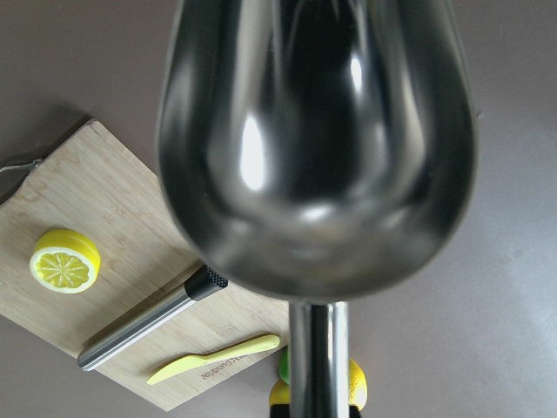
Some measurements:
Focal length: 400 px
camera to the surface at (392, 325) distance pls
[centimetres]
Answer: 50.9
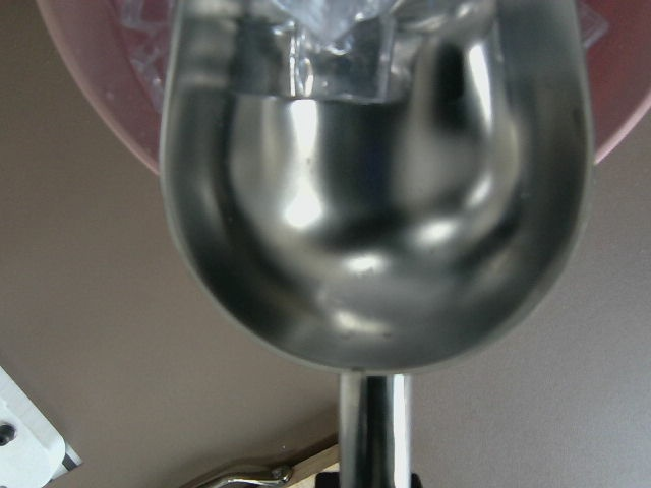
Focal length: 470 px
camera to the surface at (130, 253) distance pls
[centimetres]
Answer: 25.0
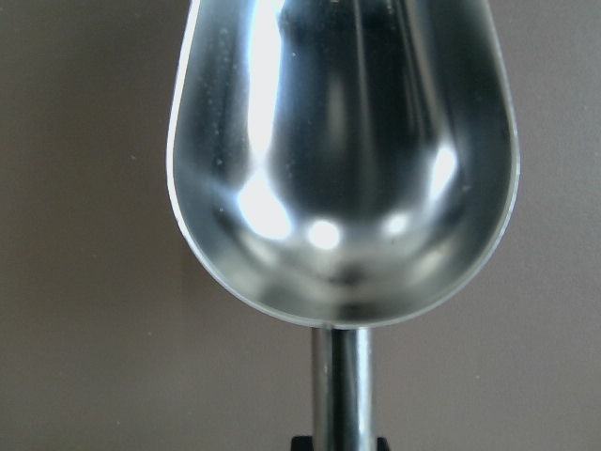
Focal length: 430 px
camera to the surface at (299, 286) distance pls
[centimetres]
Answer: 12.4
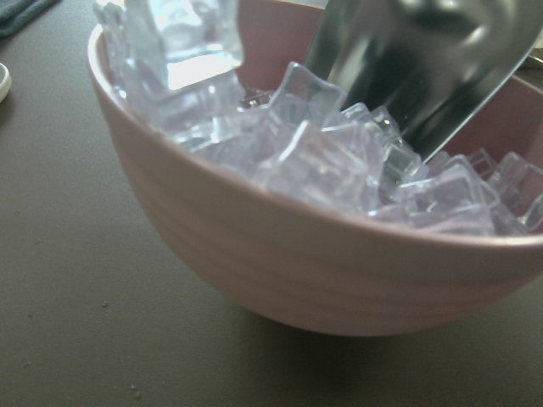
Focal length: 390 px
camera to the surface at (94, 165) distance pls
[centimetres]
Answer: 27.2
